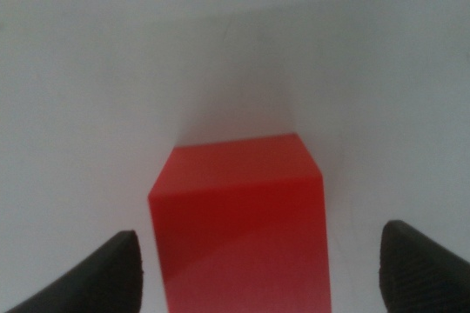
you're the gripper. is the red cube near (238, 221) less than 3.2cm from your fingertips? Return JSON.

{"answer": true}

